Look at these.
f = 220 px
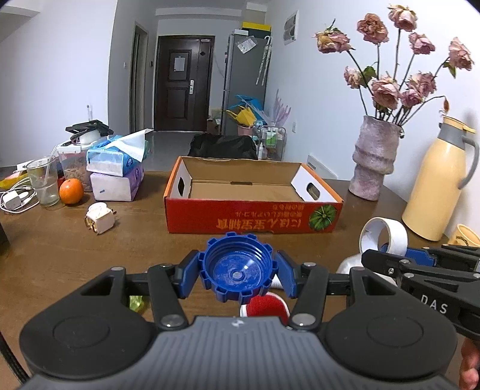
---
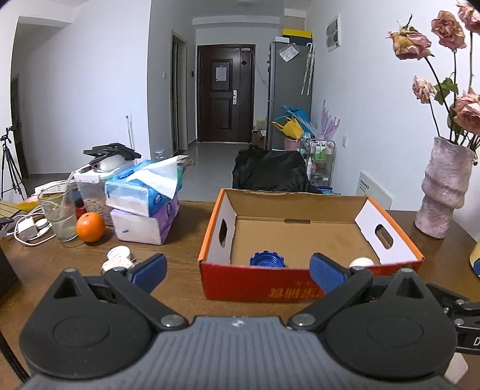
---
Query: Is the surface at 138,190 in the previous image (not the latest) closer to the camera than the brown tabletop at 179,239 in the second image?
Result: no
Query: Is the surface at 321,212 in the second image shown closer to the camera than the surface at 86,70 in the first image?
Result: yes
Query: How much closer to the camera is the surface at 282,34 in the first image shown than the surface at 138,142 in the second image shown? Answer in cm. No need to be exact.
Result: 45 centimeters
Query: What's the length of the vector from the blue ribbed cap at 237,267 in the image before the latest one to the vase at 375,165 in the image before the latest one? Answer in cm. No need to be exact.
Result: 56 centimeters
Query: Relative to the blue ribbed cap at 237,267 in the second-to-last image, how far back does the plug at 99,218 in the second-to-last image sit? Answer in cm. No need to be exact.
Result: 19 centimeters
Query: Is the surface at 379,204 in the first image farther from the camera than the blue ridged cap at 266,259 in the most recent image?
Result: yes
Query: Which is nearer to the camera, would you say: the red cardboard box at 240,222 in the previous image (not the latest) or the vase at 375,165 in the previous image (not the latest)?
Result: the red cardboard box
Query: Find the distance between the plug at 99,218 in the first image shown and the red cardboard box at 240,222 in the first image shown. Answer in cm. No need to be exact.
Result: 26 centimeters
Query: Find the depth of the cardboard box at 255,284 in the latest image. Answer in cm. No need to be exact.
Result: 27 centimeters
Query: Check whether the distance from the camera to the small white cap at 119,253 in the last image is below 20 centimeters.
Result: no
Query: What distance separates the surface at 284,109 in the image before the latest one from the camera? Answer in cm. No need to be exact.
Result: 209 centimeters
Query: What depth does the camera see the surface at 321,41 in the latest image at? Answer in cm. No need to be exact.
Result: 198 centimeters
